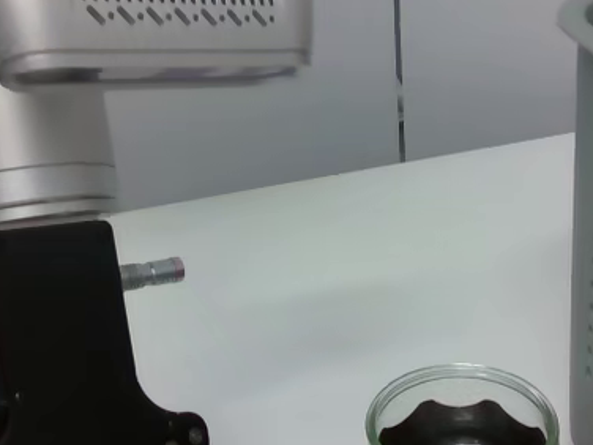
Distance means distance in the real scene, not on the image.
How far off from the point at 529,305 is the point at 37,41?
13.35 inches

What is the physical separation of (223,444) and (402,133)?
43.3 centimetres

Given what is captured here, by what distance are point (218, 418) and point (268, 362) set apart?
48 mm

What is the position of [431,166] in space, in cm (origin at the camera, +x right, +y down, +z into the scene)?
(9.4, -3.9, 67.0)

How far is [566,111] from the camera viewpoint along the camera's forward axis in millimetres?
823

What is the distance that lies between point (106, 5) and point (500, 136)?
2.031 feet

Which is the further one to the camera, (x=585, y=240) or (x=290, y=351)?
(x=290, y=351)

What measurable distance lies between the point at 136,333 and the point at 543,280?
229 millimetres

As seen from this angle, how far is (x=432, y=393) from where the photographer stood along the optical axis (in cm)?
40.6

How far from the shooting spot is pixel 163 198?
32.00 inches

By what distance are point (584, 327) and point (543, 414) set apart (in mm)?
38

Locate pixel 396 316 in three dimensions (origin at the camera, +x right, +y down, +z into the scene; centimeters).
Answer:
(5.5, 5.1, 51.9)

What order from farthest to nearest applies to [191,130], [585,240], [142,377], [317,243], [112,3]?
1. [191,130]
2. [317,243]
3. [142,377]
4. [585,240]
5. [112,3]

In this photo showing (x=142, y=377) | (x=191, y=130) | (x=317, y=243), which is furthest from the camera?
(x=191, y=130)

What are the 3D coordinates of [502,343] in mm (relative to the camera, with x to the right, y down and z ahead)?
(105, 62, 488)

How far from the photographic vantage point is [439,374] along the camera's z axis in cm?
40.4

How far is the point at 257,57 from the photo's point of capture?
276 mm

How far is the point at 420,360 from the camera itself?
483 mm

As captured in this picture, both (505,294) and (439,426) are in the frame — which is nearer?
(439,426)

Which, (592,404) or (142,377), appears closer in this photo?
(592,404)

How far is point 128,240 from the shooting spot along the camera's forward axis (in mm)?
623

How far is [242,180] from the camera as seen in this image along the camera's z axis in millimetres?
815

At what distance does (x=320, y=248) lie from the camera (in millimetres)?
589
